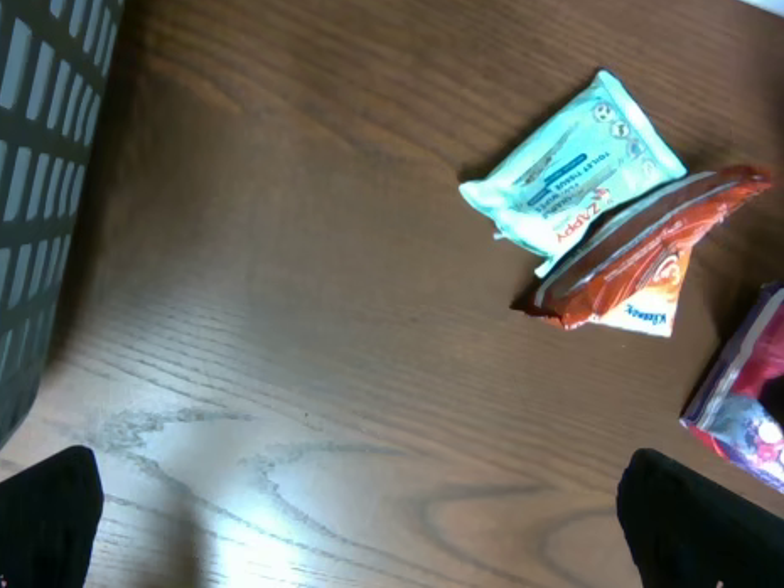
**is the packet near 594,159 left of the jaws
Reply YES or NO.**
NO

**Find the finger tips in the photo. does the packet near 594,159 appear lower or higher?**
higher

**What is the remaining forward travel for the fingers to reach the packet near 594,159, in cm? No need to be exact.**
27 centimetres

